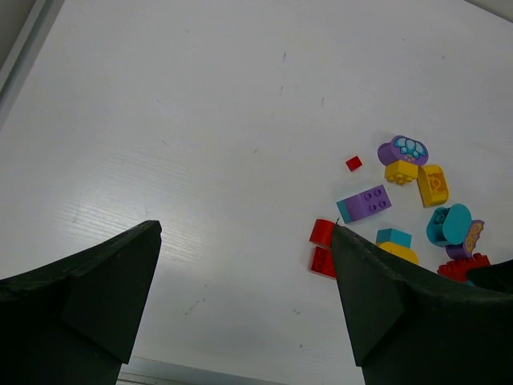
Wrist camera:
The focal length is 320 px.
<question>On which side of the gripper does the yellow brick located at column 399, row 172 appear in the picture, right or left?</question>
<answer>right</answer>
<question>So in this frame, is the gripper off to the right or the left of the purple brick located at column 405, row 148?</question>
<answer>left</answer>
